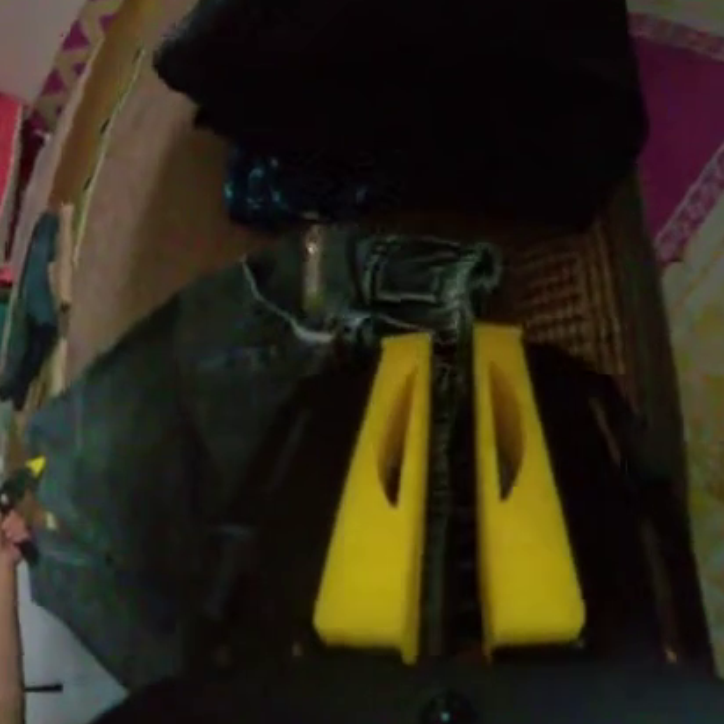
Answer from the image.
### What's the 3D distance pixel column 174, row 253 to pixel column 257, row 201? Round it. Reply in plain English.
The distance is about 28 centimetres.

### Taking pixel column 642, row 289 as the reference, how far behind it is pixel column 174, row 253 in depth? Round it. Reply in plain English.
44 centimetres.

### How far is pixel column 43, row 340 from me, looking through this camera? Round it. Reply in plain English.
Around 112 centimetres.

